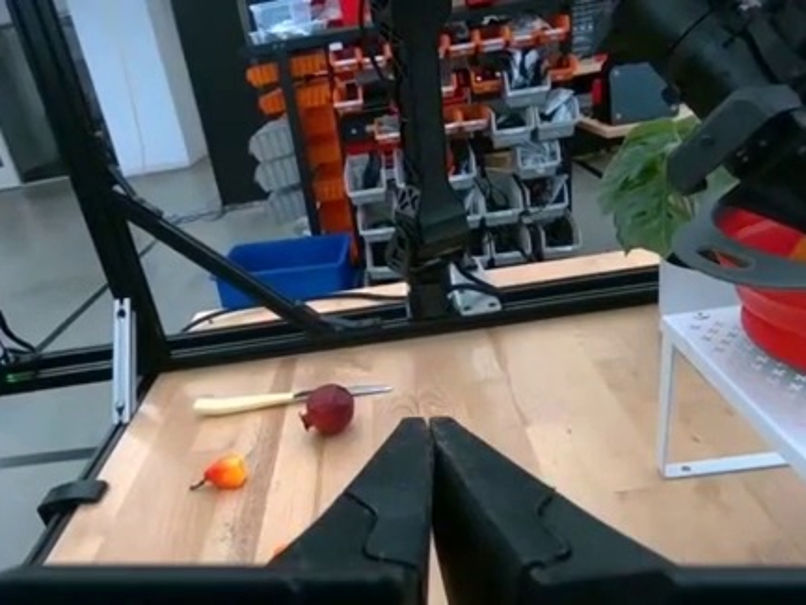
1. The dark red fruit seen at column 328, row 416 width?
4.5 cm
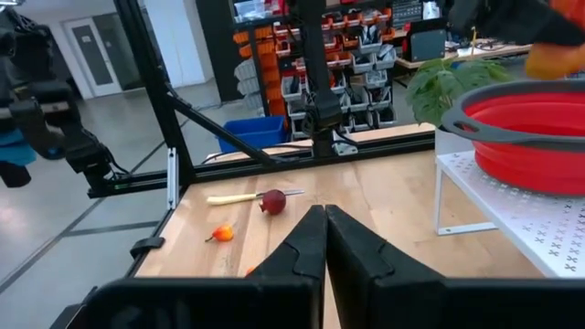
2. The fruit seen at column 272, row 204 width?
4.7 cm
